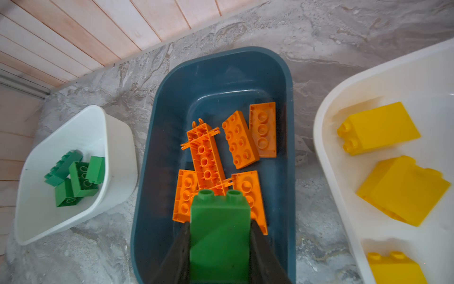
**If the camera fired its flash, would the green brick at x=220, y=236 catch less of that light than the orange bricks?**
no

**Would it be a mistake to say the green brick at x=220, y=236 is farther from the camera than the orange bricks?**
yes

